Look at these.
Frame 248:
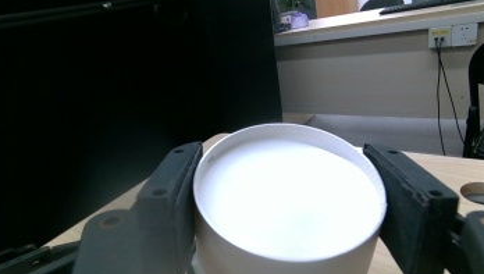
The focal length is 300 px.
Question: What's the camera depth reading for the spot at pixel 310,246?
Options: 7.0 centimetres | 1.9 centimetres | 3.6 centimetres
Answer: 7.0 centimetres

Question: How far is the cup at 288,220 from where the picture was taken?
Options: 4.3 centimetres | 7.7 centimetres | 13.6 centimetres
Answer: 7.7 centimetres

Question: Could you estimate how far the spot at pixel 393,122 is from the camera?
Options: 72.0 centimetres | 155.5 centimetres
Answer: 155.5 centimetres

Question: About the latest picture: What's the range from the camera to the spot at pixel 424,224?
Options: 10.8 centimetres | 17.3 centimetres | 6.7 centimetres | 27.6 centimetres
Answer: 6.7 centimetres

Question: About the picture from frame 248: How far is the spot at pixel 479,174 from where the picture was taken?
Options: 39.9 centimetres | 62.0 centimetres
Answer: 39.9 centimetres

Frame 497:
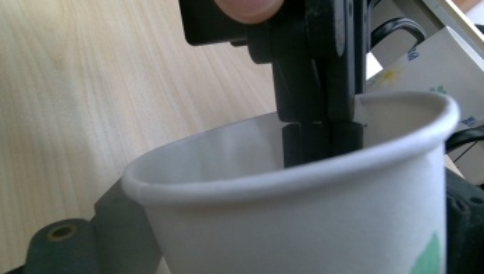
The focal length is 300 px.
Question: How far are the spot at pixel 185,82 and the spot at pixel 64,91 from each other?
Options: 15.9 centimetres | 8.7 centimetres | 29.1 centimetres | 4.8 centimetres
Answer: 8.7 centimetres

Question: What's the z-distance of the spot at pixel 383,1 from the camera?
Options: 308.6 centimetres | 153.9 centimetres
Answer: 153.9 centimetres

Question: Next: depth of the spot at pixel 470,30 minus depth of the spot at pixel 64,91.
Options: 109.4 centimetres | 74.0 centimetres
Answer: 109.4 centimetres

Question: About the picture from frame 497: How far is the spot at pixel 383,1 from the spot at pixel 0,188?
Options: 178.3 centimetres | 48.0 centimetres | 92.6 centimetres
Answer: 178.3 centimetres

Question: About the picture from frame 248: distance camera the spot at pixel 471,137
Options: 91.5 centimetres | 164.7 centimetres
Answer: 91.5 centimetres

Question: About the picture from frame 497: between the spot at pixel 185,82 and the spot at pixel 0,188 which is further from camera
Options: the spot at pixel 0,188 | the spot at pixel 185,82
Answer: the spot at pixel 185,82

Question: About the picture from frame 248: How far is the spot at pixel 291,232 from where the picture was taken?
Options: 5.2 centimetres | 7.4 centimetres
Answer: 7.4 centimetres

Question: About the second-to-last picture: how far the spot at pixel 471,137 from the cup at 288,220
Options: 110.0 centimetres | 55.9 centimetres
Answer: 110.0 centimetres

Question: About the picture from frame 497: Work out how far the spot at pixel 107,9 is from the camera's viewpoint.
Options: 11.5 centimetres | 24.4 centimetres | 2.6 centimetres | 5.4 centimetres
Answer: 24.4 centimetres

